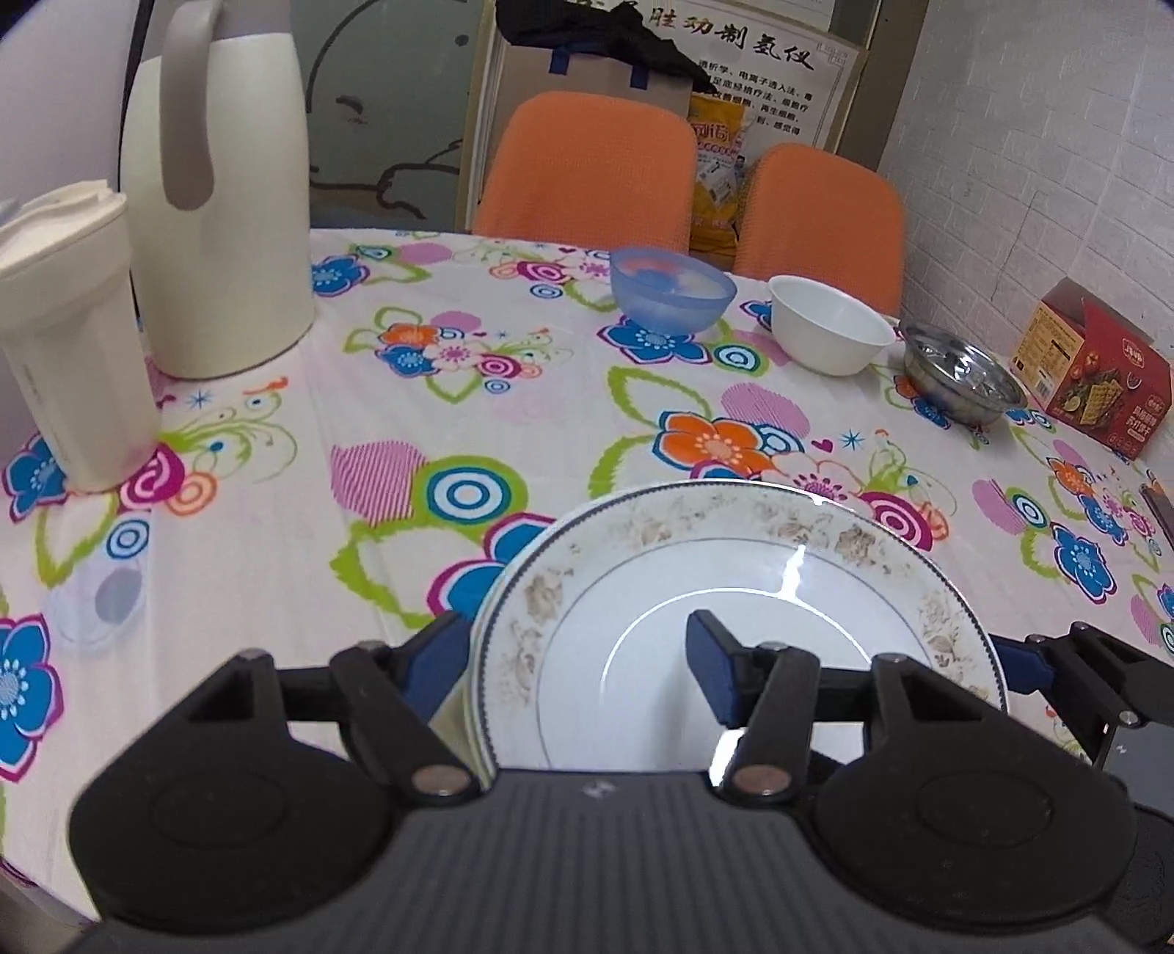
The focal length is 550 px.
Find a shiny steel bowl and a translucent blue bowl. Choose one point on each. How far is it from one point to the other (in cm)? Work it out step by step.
Shiny steel bowl: at (931, 365), depth ≈ 39.5 cm
Translucent blue bowl: at (674, 310), depth ≈ 37.7 cm
Gap across the image ≈ 22.6 cm
Depth gap = 39.5 - 37.7 = 1.8 cm
Straight-line distance = √(gap across the image² + depth gap²) = √(22.6² + 1.8²) = 22.7 cm
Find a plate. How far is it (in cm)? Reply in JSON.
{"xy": [580, 680], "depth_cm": 16.2}
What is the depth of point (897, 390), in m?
0.436
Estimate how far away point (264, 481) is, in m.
0.232
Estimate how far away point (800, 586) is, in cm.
20.0
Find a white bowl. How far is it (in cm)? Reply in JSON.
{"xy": [829, 332], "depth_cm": 37.6}
